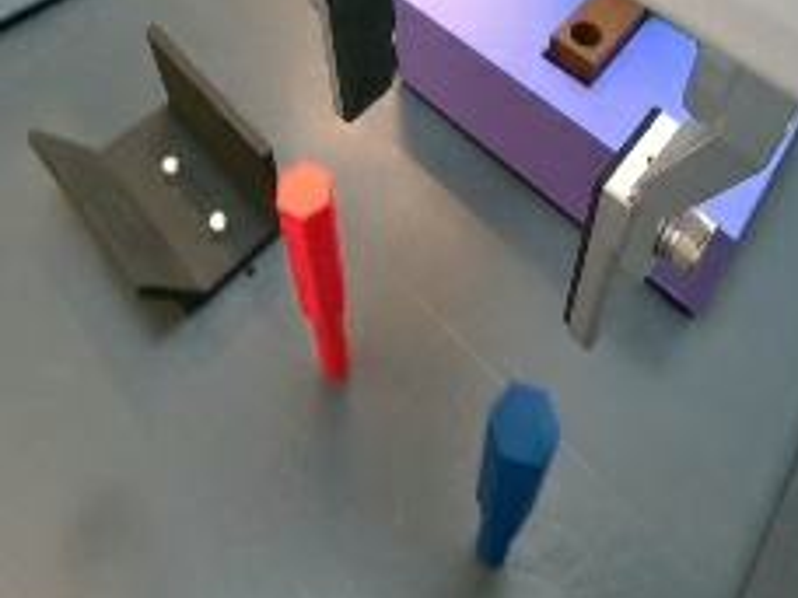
Input: What's the actual width across the red peg near (x=306, y=204)? Answer in centimetres. Answer in a sentence.
Output: The span of the red peg near (x=306, y=204) from edge to edge is 1.9 centimeters.
Input: Which of the red peg near (x=306, y=204) and the purple slab near (x=474, y=26) is the camera farther from? Answer in a sentence.
Output: Depth comparison of the red peg near (x=306, y=204) and the purple slab near (x=474, y=26): the farther is the purple slab.
Input: Figure out the length of the red peg near (x=306, y=204). Answer in centimetres. Answer in a sentence.
Output: The overall length of the red peg near (x=306, y=204) works out to 9.4 centimeters.
